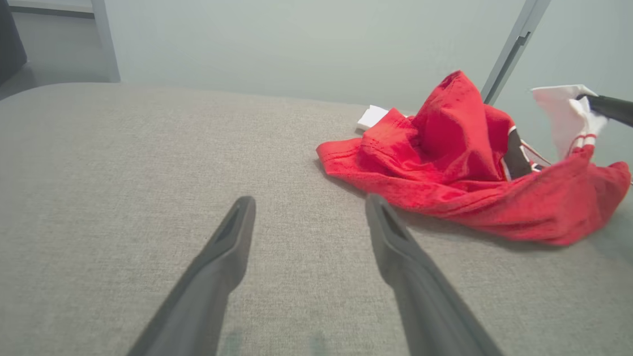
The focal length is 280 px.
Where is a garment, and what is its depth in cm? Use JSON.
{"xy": [462, 160], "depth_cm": 22.6}
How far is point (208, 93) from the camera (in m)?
0.372
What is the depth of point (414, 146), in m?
0.266
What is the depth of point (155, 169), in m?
0.228
